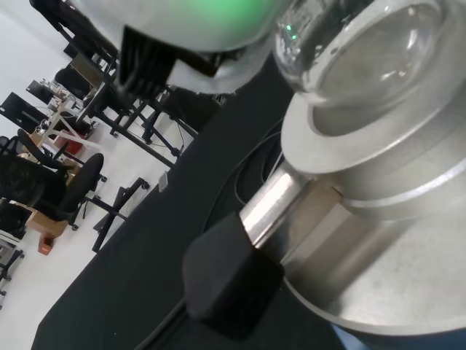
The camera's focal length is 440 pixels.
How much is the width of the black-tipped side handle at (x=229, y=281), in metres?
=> Approximately 0.030m.
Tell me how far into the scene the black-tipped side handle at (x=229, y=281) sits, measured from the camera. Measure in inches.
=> It's about 5.4in away.
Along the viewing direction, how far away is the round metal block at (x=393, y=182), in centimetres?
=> Roughly 11.9cm from the viewpoint.
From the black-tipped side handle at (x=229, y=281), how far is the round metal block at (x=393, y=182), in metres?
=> 0.056m
